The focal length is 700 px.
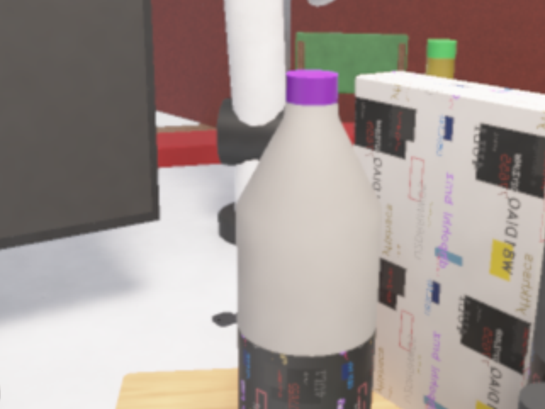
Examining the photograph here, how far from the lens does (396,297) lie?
0.597m

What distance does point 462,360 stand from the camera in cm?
55.0

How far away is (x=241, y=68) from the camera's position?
899mm

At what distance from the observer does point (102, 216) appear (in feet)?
2.339

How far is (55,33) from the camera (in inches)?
25.18

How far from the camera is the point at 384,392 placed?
2.078ft
